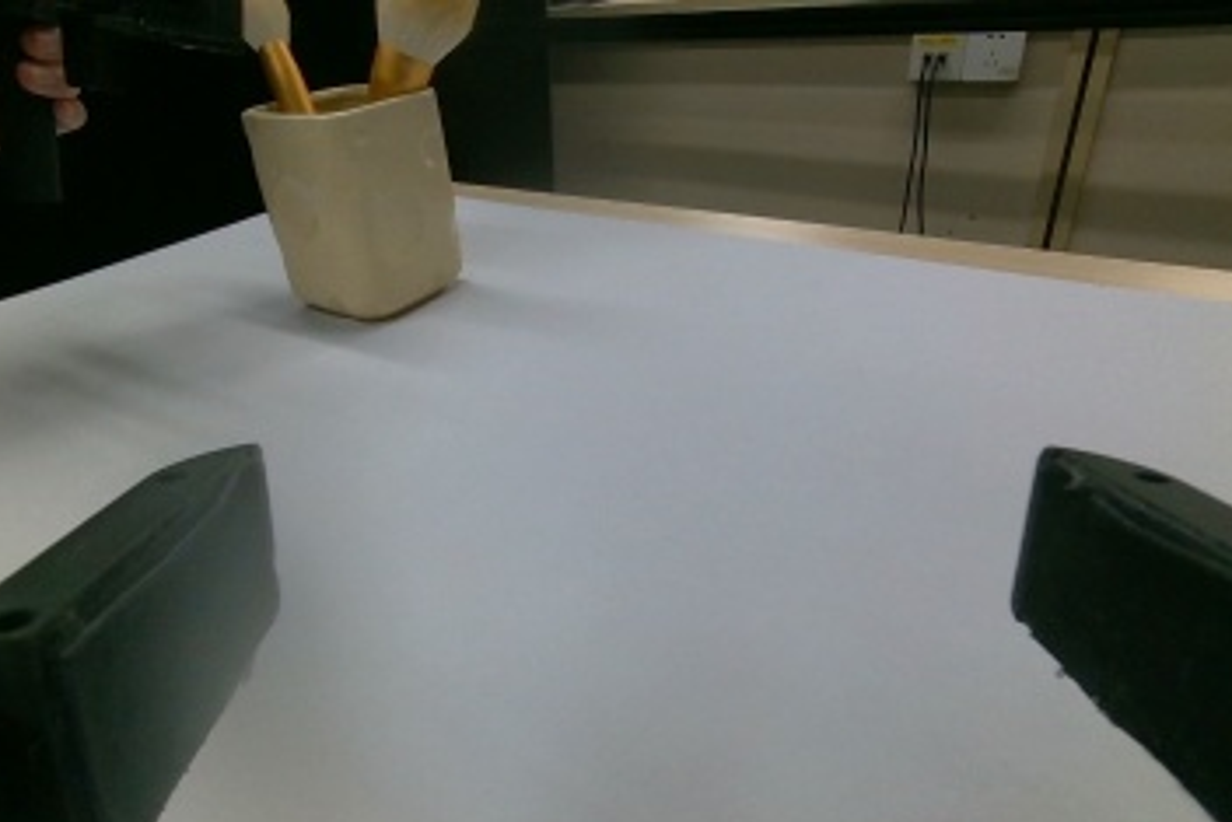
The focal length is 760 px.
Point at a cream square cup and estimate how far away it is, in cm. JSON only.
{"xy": [348, 159], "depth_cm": 36.5}
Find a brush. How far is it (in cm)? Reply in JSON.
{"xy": [421, 43], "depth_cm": 37.3}
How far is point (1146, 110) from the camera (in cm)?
117.9
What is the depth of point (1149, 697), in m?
0.072
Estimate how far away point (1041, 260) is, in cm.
44.5
